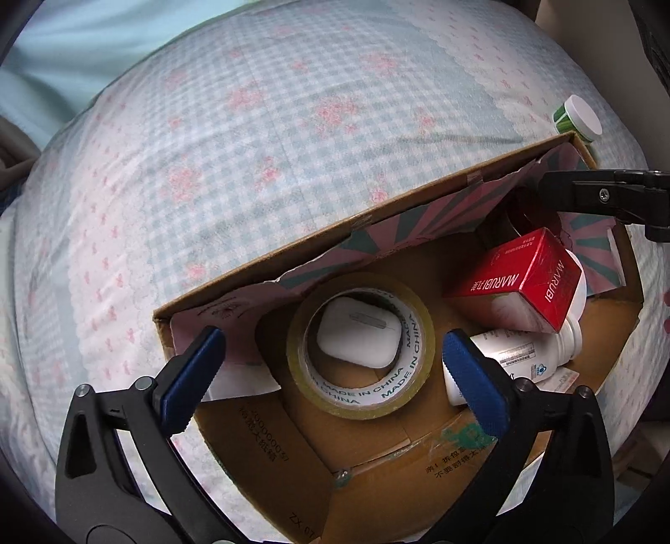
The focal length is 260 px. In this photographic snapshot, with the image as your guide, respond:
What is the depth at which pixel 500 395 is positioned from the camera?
2.41 inches

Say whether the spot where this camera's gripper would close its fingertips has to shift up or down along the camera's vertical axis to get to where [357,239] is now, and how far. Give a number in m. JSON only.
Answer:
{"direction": "up", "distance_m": 0.045}

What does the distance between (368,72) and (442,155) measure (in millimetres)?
145

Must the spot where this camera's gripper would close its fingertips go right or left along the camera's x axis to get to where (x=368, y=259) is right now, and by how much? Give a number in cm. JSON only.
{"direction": "right", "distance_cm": 2.3}

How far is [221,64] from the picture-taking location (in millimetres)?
273

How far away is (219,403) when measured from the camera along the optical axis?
117mm

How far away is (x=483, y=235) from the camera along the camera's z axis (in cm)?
20.1

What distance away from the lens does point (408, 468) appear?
0.446 feet

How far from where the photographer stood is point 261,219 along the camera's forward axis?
217mm

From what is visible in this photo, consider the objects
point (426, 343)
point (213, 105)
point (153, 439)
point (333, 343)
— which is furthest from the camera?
point (213, 105)

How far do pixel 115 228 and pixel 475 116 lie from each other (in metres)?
0.453

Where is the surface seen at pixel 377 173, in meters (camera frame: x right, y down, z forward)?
(0.039, -0.077, 0.220)

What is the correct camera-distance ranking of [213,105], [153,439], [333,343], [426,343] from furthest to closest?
[213,105] > [333,343] > [426,343] > [153,439]

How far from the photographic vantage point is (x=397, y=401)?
0.479 feet

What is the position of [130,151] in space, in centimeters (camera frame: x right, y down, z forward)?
(-28.8, -15.3, 25.1)

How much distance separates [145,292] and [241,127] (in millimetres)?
203

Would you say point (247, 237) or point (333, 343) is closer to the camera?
point (333, 343)

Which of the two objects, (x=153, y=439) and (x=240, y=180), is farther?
(x=240, y=180)

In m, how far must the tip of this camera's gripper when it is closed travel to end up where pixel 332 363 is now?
0.073

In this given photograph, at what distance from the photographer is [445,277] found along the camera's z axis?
19.6 centimetres

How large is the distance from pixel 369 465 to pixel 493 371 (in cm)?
16.0

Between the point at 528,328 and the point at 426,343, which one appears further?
the point at 426,343

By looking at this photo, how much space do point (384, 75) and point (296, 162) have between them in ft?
0.541

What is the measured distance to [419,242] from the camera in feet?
0.610

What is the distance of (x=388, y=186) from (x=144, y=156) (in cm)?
30.4

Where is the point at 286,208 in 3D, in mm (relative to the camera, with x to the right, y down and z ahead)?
(-42, -45, 217)

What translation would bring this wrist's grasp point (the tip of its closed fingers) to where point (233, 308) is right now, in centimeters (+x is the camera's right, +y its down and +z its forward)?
(-5.8, -0.6, 0.8)
